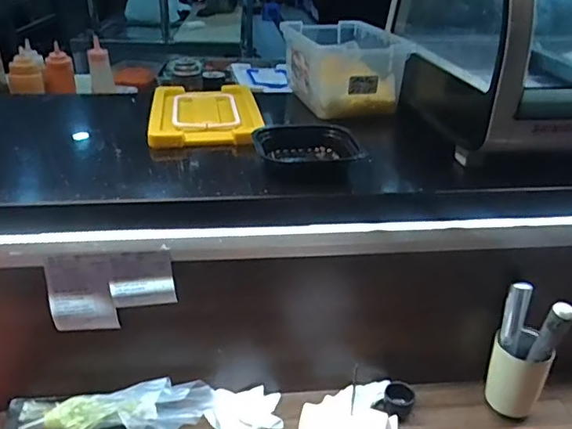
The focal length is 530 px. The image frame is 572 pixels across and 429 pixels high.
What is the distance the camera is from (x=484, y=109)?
616 millimetres

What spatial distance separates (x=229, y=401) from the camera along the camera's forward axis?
2.514 feet

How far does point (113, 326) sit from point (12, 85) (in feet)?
2.356

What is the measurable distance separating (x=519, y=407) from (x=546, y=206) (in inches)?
11.46

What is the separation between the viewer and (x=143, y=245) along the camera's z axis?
0.633 m

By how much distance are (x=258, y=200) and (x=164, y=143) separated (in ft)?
0.687

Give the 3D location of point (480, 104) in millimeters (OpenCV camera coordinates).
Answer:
(230, -130, 622)

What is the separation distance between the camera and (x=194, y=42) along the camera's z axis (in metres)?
2.448

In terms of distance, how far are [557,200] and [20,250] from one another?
0.684m

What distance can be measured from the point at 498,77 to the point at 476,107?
0.168 feet

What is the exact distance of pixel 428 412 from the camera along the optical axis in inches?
30.19

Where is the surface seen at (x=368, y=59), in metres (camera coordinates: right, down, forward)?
(0.152, -0.286, 0.970)

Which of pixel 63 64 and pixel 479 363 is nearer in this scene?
pixel 479 363

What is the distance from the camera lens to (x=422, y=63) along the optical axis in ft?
2.656

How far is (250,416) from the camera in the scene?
0.754 m

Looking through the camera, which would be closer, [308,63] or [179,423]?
[179,423]

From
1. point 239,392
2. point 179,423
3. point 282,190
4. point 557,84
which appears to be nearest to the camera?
point 282,190

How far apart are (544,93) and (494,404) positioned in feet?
1.721

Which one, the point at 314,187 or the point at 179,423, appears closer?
the point at 314,187

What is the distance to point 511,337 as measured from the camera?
2.485ft

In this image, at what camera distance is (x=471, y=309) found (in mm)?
785

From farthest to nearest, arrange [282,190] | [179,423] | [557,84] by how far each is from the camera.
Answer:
1. [557,84]
2. [179,423]
3. [282,190]

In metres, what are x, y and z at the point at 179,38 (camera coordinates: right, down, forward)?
(-0.490, -0.806, 2.416)
